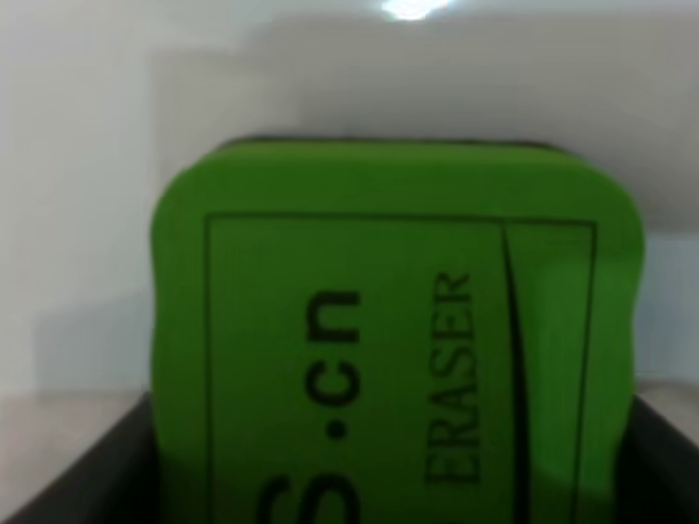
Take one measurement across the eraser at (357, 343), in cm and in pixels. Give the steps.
True size ≈ 5.5 cm
Opposite edges: (152, 343), (631, 343)
Apparent size = 631 − 152 = 479 px
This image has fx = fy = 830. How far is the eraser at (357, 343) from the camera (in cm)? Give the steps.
Depth = focal length × true size / apparent size = 830 × 5.5 / 479 = 9.5 cm
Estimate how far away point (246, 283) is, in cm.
9.5
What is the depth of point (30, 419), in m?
0.134
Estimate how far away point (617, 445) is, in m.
0.101
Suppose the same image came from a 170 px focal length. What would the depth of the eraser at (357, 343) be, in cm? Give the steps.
Depth = focal length × true size / apparent size = 170 × 5.5 / 479 = 2.0 cm
